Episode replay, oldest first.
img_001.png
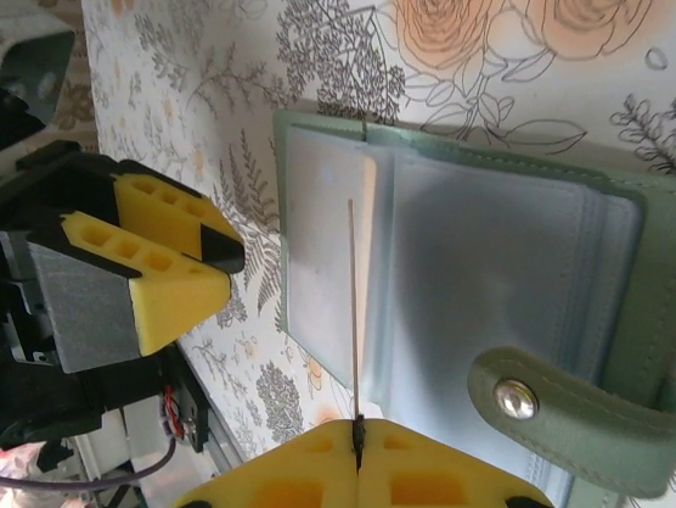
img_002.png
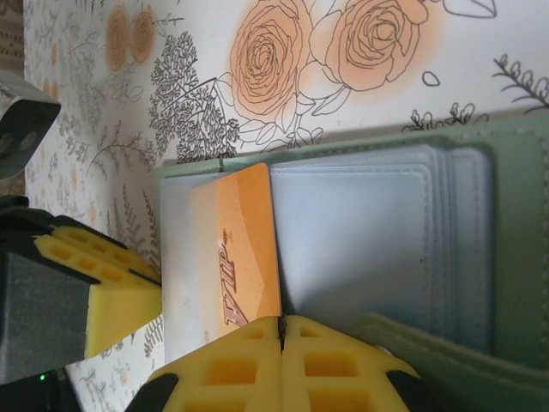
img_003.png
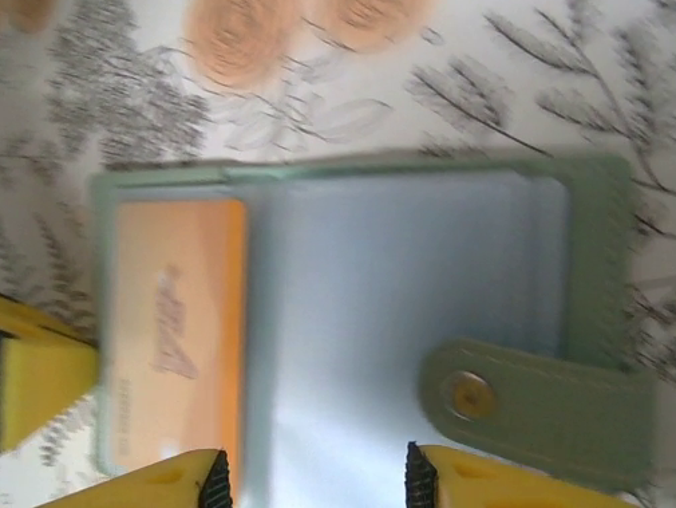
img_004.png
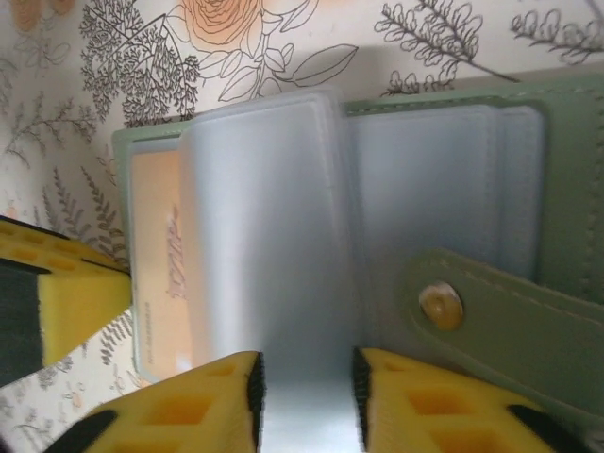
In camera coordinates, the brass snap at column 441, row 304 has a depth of 74 millimetres.
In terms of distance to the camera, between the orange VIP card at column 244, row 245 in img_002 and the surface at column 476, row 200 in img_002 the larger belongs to the orange VIP card at column 244, row 245 in img_002.
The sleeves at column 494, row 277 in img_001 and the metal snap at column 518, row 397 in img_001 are 37 millimetres apart.
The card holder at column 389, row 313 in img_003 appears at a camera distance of 131 millimetres.
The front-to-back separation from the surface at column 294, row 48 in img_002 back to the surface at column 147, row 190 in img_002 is 83 millimetres.
